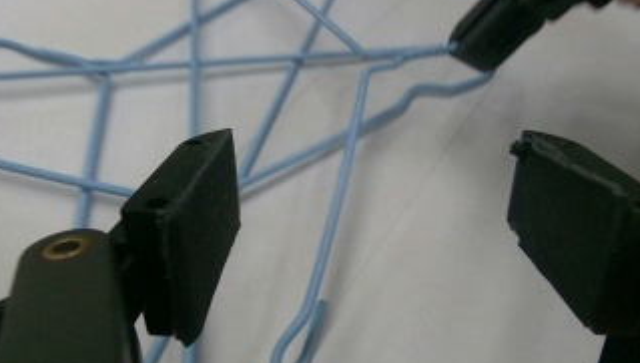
<question>Answer this for the image: the spot at pixel column 107, row 145 closer to the camera than the hook seen at column 297, row 357?</question>
<answer>no</answer>
<question>Please determine how far apart the hook seen at column 297, row 357 and the spot at pixel column 191, row 339 are. A rough figure will do.</question>
<answer>0.10 m</answer>
<question>Where along the depth axis is the spot at pixel column 502, row 195, counting from the camera? A rough figure will do.</question>
<answer>0.23 m</answer>
<question>Find which of the spot at pixel column 291, row 127 and the spot at pixel column 191, row 339 lies farther from the camera.</question>
<answer>the spot at pixel column 291, row 127</answer>
